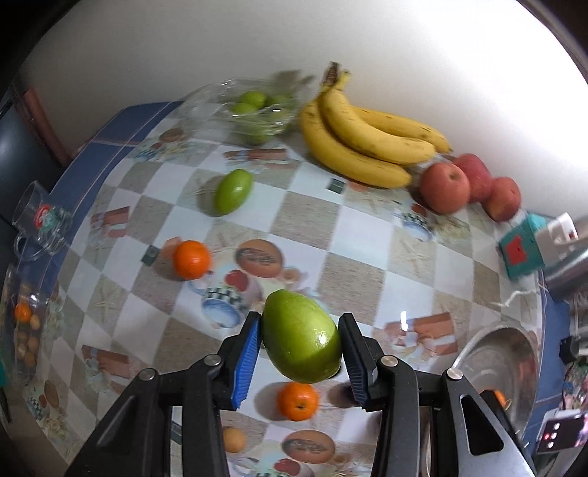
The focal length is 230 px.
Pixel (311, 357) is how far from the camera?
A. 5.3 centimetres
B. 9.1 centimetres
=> B
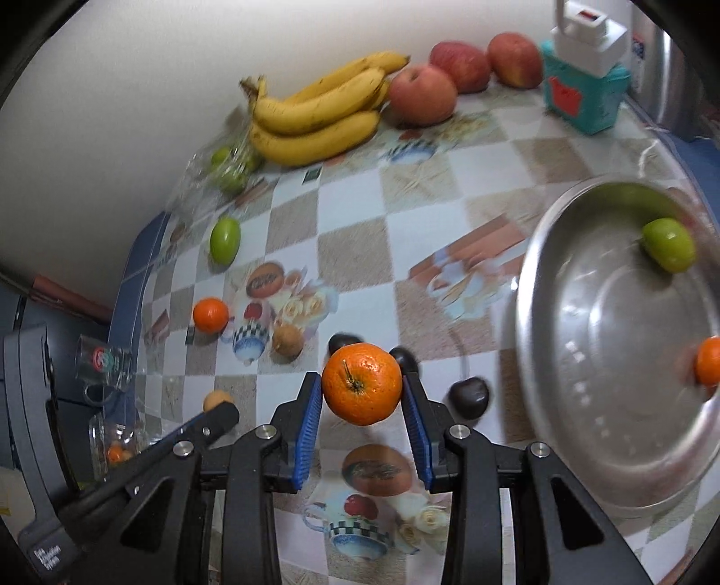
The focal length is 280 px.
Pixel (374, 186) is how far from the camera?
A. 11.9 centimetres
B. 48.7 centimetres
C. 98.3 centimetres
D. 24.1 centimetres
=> D
